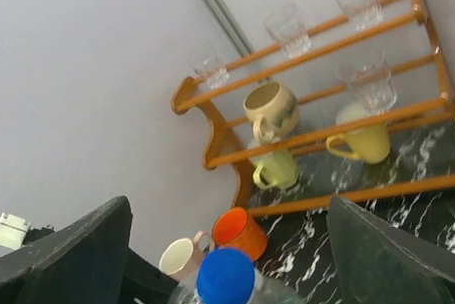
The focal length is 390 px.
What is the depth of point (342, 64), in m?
0.669
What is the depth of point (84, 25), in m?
0.771
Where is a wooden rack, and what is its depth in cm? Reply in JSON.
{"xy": [224, 149], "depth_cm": 89.2}
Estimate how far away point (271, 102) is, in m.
0.719
